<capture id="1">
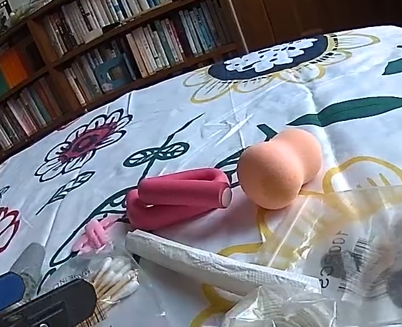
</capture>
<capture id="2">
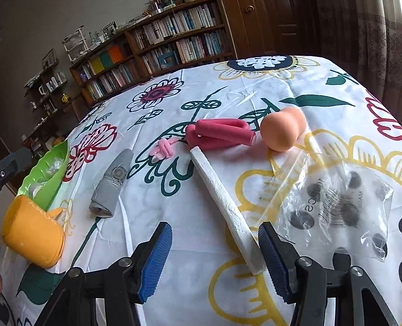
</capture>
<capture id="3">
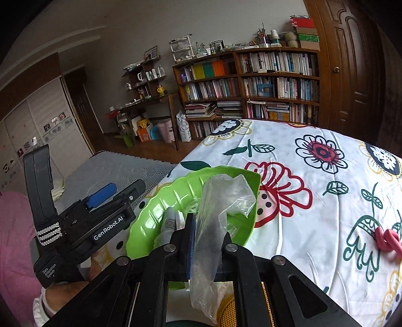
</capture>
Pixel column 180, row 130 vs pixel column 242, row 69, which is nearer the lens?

pixel column 242, row 69

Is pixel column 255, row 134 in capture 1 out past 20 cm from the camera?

yes

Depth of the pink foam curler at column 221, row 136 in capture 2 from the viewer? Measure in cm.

18.8 cm

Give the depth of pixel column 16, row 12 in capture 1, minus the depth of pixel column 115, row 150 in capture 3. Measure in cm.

-113.6 cm

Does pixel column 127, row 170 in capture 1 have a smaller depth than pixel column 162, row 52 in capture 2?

yes

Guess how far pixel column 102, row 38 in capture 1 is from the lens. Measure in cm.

158.3 cm

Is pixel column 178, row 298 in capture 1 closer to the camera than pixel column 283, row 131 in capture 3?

yes

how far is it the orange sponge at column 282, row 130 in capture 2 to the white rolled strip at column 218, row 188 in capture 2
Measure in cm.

7.7 cm

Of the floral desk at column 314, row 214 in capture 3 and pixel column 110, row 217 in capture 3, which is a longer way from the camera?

the floral desk at column 314, row 214 in capture 3

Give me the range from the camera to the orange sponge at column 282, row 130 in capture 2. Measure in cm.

15.5 cm

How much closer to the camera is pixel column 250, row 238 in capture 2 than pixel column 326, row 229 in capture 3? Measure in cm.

5.6 cm

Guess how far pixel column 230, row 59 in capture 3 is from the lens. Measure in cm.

122.5 cm

